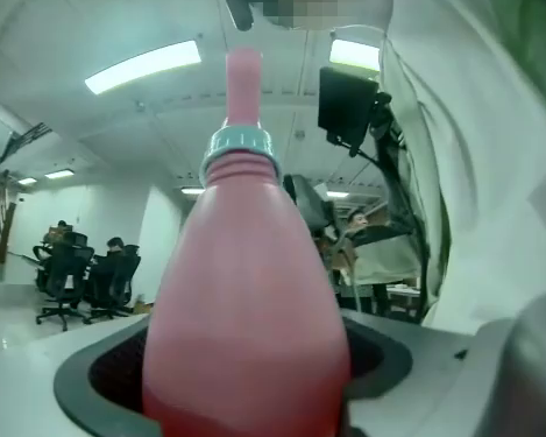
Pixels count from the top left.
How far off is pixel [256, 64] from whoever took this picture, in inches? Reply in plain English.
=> Seen from the camera, pixel [256, 64] lies at a depth of 3.0 inches.
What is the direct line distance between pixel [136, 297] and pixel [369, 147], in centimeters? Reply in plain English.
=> Pixel [136, 297] and pixel [369, 147] are 439.4 centimeters apart.
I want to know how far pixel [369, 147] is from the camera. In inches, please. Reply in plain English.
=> Pixel [369, 147] sits 110.4 inches from the camera.
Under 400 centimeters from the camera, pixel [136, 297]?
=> Yep.
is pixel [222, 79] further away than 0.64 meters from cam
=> Yep.
